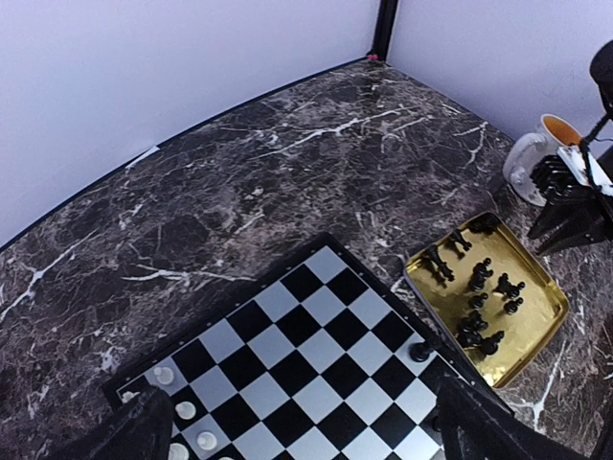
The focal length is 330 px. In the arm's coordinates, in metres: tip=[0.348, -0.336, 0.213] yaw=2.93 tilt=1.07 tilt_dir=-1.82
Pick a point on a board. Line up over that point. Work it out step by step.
Board: pixel (305, 374)
Where the gripper would land: (292, 431)
Offset right in the picture ≈ 0.012 m
Offset up in the picture ≈ 0.051 m
Picture right, in the arm's axes = (cos(yaw), sin(yaw)) = (cos(2.93), sin(2.93)) = (-0.978, 0.210)
Picture up, in the arm's axes = (-sin(yaw), cos(yaw)) = (-0.210, -0.978)
Move = offset right × picture right + offset up × picture up = 0.012 × (-0.978, 0.210) + 0.051 × (-0.210, -0.978) = (-0.022, -0.047) m
New position = tip + move = (0.348, -0.336) + (-0.022, -0.047) = (0.326, -0.383) m
Length of the move = √((-0.022)² + (-0.047)²) = 0.052 m
Lined up already (within 0.02 m)? 0.052 ≥ 0.02, so no
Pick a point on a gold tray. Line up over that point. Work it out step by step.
Gold tray: pixel (529, 330)
Where the gripper would land: (292, 431)
Offset right in the picture ≈ 0.272 m
Offset up in the picture ≈ 0.078 m
Picture right, in the arm's axes = (cos(yaw), sin(yaw)) = (cos(2.93), sin(2.93)) = (-0.978, 0.210)
Picture up, in the arm's axes = (-sin(yaw), cos(yaw)) = (-0.210, -0.978)
Move = offset right × picture right + offset up × picture up = 0.272 × (-0.978, 0.210) + 0.078 × (-0.210, -0.978) = (-0.282, -0.019) m
New position = tip + move = (0.348, -0.336) + (-0.282, -0.019) = (0.066, -0.355) m
Length of the move = √((-0.282)² + (-0.019)²) = 0.283 m
Lined up already (within 0.02 m)? 0.283 ≥ 0.02, so no
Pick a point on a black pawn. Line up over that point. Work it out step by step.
Black pawn: pixel (488, 345)
Where the gripper would land: (292, 431)
Offset right in the picture ≈ 0.200 m
Offset up in the picture ≈ 0.064 m
Picture right, in the arm's axes = (cos(yaw), sin(yaw)) = (cos(2.93), sin(2.93)) = (-0.978, 0.210)
Picture up, in the arm's axes = (-sin(yaw), cos(yaw)) = (-0.210, -0.978)
Move = offset right × picture right + offset up × picture up = 0.200 × (-0.978, 0.210) + 0.064 × (-0.210, -0.978) = (-0.209, -0.021) m
New position = tip + move = (0.348, -0.336) + (-0.209, -0.021) = (0.139, -0.357) m
Length of the move = √((-0.209)² + (-0.021)²) = 0.210 m
Lined up already (within 0.02 m)? 0.210 ≥ 0.02, so no
